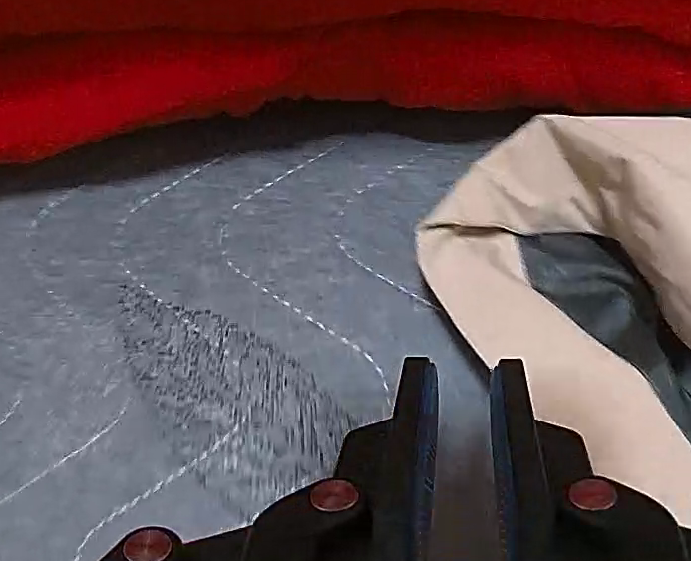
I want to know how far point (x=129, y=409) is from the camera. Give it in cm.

23 centimetres

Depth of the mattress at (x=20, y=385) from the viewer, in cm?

23 centimetres

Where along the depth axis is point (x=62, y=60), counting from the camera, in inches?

9 inches

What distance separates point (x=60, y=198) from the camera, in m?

0.28 metres

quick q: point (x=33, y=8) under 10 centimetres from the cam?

No

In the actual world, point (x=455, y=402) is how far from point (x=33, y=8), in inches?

8 inches

